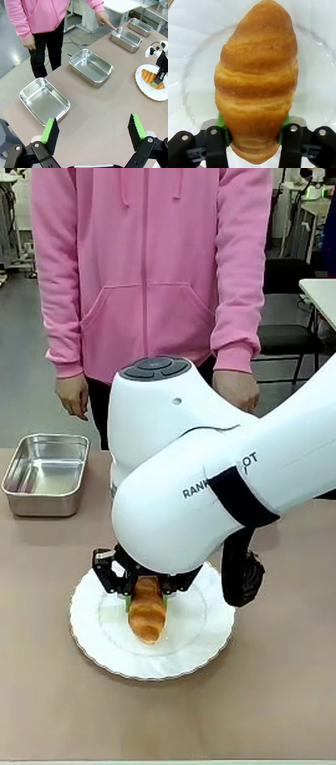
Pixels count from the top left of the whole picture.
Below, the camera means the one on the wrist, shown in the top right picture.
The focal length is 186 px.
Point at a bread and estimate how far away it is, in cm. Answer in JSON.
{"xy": [257, 79], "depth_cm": 10.7}
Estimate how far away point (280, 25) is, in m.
0.109
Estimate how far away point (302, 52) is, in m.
0.138
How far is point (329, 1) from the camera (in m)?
0.115
